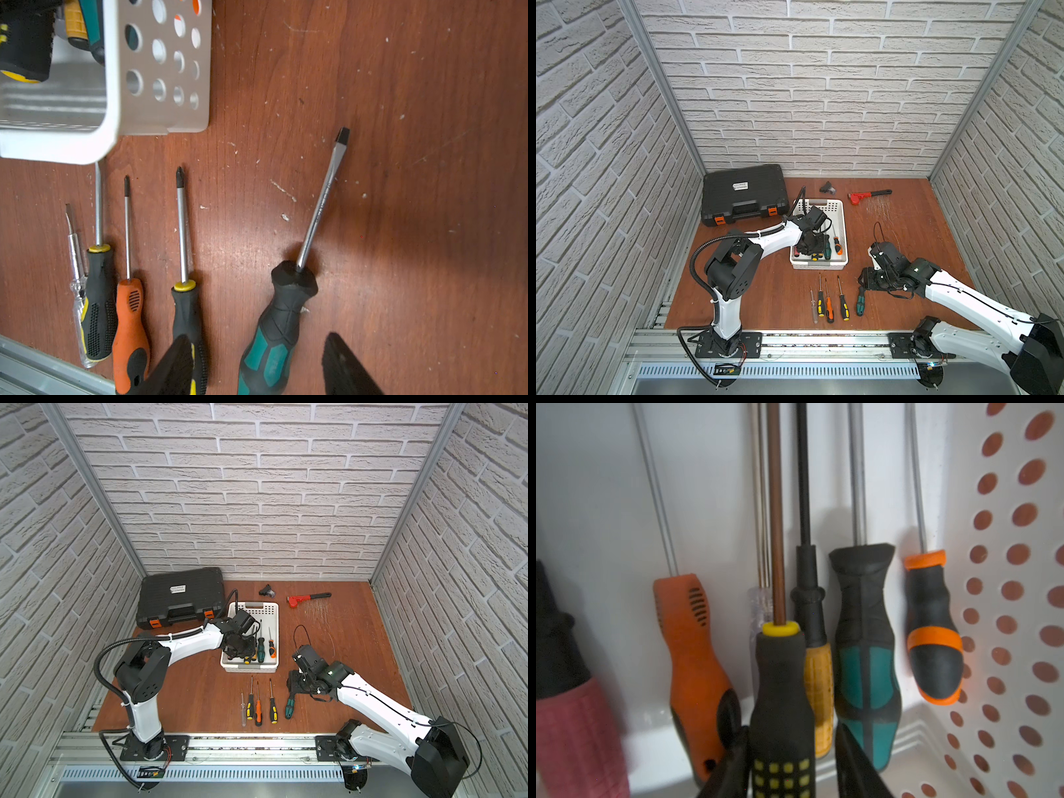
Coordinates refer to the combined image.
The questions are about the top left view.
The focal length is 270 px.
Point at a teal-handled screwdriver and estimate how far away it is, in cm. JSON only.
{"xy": [274, 343], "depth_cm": 15.0}
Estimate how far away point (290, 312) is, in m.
0.149
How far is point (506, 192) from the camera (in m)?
0.129
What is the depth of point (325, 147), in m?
0.152
